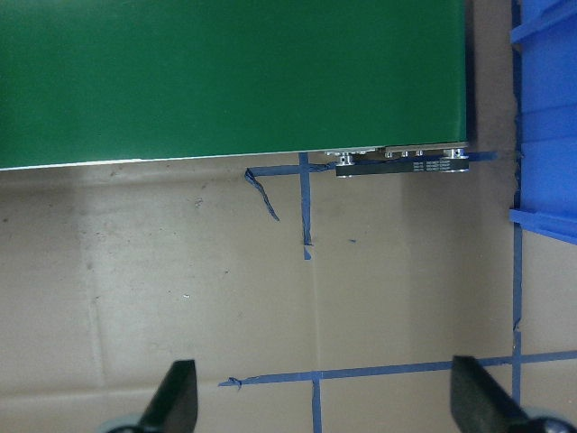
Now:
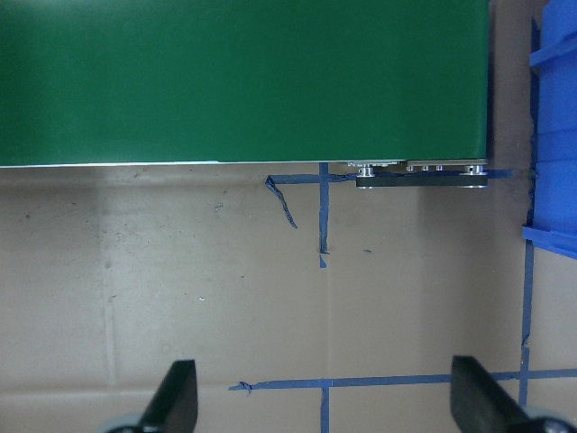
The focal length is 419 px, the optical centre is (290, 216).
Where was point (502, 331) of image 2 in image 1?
[493, 316]
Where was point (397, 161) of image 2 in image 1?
[375, 147]
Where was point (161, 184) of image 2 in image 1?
[139, 182]
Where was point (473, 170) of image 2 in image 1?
[454, 153]
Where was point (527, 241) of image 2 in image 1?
[515, 224]
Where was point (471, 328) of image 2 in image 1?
[460, 314]
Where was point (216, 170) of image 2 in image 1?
[194, 165]
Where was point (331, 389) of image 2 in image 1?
[321, 381]
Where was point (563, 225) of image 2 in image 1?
[549, 207]
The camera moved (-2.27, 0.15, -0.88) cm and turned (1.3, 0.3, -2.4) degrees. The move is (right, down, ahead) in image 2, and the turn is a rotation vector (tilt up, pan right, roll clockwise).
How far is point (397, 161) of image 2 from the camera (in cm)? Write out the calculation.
Same point in image 1: (375, 147)
Lens distortion: small
Corrected for the turn = (375, 147) rotated by (-1.3, -0.3, 2.4) degrees = (375, 160)
Disparity in x = 375 - 397 = -22 px
Pixels from centre = 375 - 290 = 85 px
Depth = (focal length · move right - pixels from centre · move ahead) / disparity = (419 · (-2.27) - 85 · (-0.88)) / (-22) = (-951.13 - (-74.8)) / (-22) = -876.33 / (-22) = 39.8 cm
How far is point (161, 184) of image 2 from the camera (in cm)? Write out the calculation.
Same point in image 1: (139, 182)
Lens distortion: small
Corrected for the turn = (139, 182) rotated by (-1.3, -0.3, 2.4) degrees = (138, 185)
Disparity in x = 138 - 161 = -23 px
Pixels from centre = 138 - 290 = -152 px
Depth = (focal length · move right - pixels from centre · move ahead) / disparity = (419 · (-2.27) - (-152) · (-0.88)) / (-23) = (-951.13 - 133.76) / (-23) = -1084.89 / (-23) = 47.2 cm
